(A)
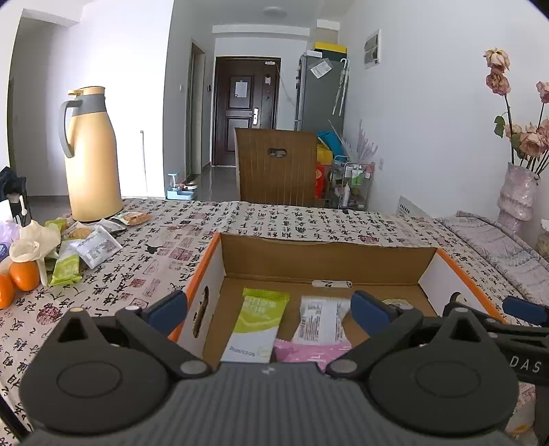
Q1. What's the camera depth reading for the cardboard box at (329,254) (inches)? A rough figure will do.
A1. 13 inches

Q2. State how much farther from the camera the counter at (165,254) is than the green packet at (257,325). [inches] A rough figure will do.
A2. 6 inches

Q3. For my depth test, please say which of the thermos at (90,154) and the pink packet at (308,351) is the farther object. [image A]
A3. the thermos

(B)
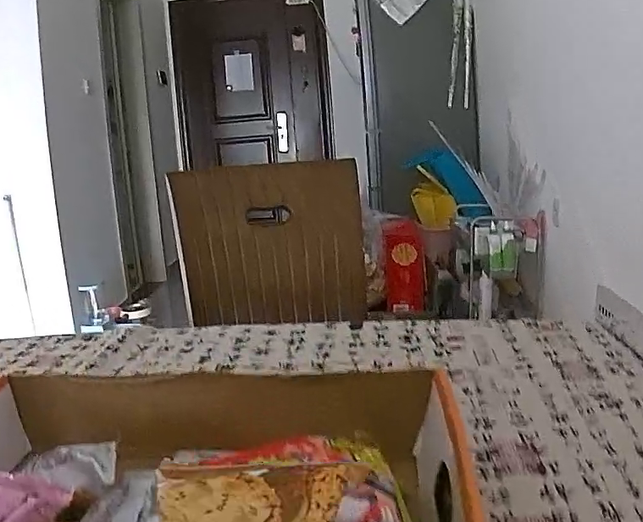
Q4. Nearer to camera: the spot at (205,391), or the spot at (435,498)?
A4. the spot at (435,498)

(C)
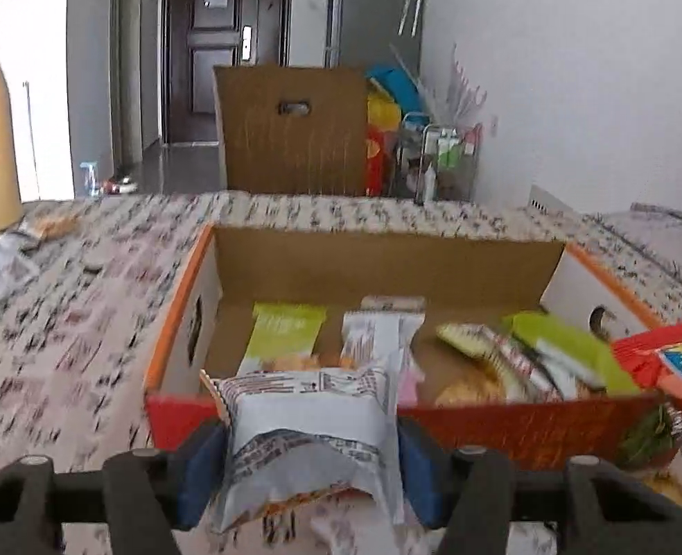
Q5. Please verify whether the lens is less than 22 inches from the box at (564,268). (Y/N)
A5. Y

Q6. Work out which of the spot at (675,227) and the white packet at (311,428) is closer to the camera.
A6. the white packet at (311,428)

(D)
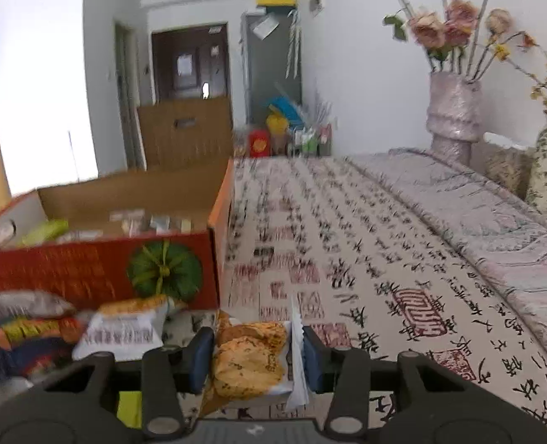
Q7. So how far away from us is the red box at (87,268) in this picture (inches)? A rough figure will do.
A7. 8 inches

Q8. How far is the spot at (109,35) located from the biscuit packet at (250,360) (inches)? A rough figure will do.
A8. 145 inches

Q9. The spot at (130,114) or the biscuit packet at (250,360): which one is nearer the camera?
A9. the biscuit packet at (250,360)

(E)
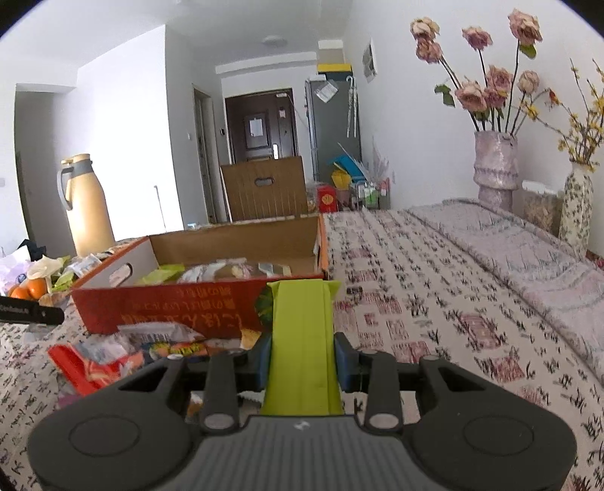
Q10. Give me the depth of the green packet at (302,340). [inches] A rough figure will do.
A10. 5 inches

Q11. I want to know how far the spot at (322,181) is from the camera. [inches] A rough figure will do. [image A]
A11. 74 inches

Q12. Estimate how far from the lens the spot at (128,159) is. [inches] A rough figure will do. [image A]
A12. 96 inches

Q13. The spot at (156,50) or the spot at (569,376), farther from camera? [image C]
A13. the spot at (156,50)

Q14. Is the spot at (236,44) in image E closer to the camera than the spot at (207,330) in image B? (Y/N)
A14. N

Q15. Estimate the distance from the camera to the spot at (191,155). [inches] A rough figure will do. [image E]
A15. 117 inches

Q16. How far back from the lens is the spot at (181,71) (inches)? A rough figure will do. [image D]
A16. 165 inches

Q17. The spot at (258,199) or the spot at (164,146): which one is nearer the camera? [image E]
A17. the spot at (258,199)

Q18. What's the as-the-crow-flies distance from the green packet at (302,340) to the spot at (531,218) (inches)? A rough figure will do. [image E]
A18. 25 inches

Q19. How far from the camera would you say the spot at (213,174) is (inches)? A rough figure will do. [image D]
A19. 16 inches

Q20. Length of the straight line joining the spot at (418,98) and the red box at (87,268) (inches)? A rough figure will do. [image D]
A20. 42 inches

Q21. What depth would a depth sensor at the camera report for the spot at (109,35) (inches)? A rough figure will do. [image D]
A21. 102 inches

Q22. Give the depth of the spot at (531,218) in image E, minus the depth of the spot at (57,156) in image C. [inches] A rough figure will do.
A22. -78 inches

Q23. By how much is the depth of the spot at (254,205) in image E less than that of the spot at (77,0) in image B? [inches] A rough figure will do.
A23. 68 inches

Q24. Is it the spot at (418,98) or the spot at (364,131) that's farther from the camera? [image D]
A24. the spot at (364,131)

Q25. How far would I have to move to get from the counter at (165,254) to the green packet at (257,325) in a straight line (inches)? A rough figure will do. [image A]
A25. 9 inches

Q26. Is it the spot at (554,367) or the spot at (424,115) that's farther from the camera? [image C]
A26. the spot at (424,115)

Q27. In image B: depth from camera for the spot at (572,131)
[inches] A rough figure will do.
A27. 68 inches

